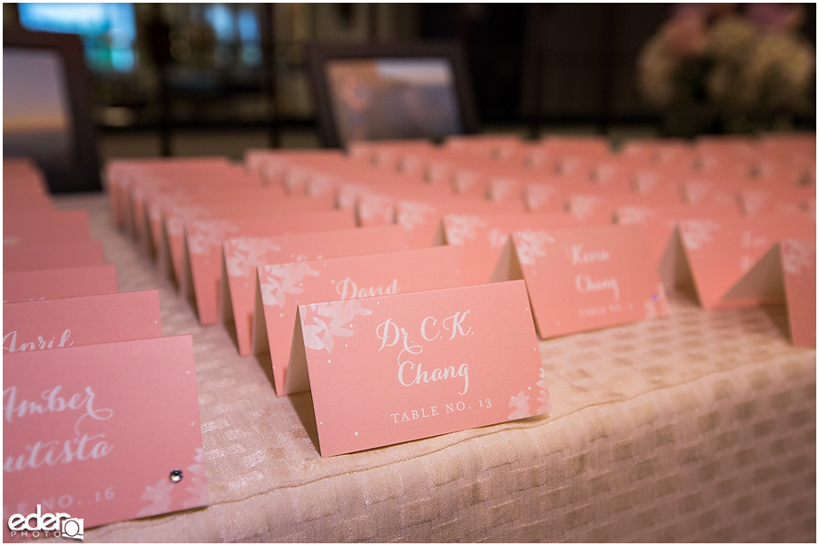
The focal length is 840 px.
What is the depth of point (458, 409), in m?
0.372
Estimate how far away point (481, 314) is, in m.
0.380
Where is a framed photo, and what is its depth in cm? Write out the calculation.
Pixel: (390, 91)
Edges: (314, 91), (470, 93)
Size in the image = √((470 − 314)² + (93 − 91)²) = 156 px
True size ≈ 21.9 cm
Depth = focal length × true size / size in the image = 840 × 21.9 / 156 = 117.9 cm
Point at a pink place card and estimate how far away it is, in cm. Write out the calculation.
Pixel: (419, 364)
Edges: (288, 379), (539, 351)
Size in the image = √((539 − 288)² + (379 − 351)²) = 253 px
True size ≈ 11.1 cm
Depth = focal length × true size / size in the image = 840 × 11.1 / 253 = 36.9 cm
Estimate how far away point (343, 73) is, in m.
1.148
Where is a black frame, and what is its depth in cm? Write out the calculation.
Pixel: (386, 52)
Edges: (311, 81), (468, 74)
Size in the image = √((468 − 311)² + (81 − 74)²) = 157 px
True size ≈ 21.9 cm
Depth = focal length × true size / size in the image = 840 × 21.9 / 157 = 117.2 cm
